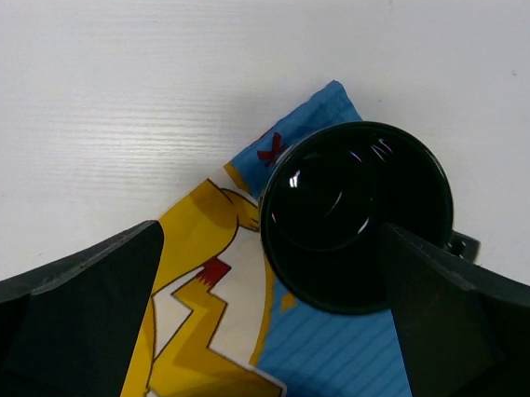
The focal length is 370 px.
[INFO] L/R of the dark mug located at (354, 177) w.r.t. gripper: Right
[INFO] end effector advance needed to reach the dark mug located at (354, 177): 6.0 centimeters
